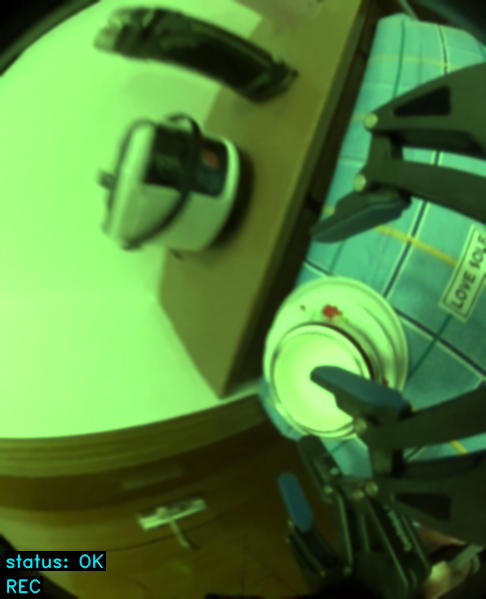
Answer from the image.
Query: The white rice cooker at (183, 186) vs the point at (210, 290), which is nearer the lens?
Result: The white rice cooker at (183, 186).
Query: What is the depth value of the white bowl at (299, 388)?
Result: 233 mm.
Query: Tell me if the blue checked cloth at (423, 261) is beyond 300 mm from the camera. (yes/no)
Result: No.
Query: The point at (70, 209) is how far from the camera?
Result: 371 mm.
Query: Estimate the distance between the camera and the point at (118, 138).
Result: 352 mm.
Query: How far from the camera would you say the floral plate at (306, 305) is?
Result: 260 mm.
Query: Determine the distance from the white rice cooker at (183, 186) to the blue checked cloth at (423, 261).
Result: 284 mm.
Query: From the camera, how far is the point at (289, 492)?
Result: 141 mm.
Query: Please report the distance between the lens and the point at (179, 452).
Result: 281 mm.
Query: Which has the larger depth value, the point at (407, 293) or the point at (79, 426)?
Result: The point at (79, 426).
